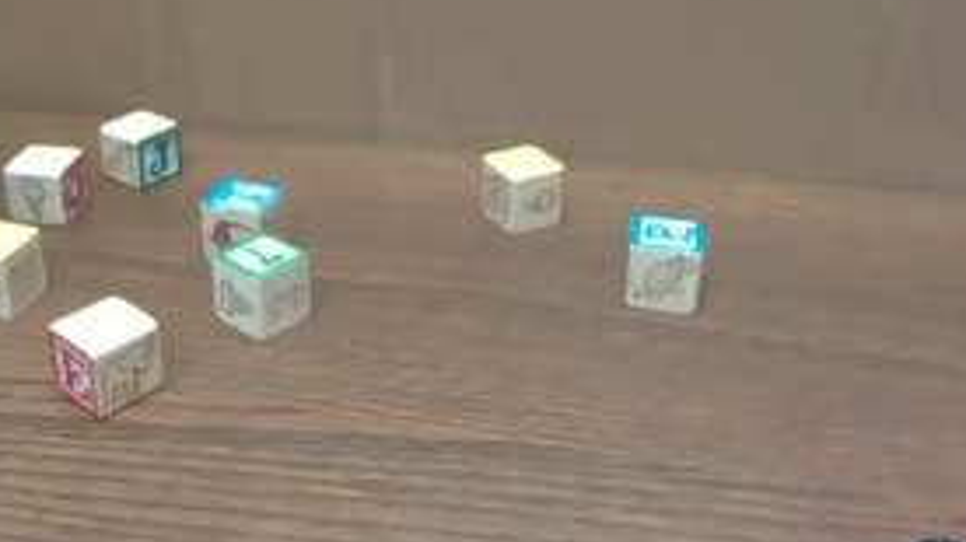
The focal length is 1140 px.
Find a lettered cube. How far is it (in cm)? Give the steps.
Position in the image: (106, 337)
Endpoints: (56, 382), (156, 332)
Size in the image = √((156 − 56)² + (382 − 332)²) = 112 px
Physical size ≈ 4.2 cm
Distance from the camera = focal length × physical size / size in the image = 1140 × 4.2 / 112 = 42.8 cm
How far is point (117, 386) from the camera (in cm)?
42.4
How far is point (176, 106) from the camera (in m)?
0.683
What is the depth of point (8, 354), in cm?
46.2
